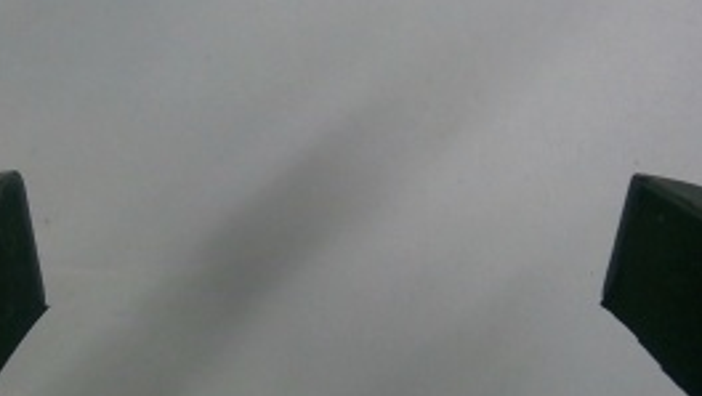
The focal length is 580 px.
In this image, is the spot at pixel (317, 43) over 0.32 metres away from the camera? No
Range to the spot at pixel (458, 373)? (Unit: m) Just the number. 0.175
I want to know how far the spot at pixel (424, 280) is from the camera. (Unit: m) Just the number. 0.169
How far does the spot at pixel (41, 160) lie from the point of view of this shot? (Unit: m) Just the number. 0.146
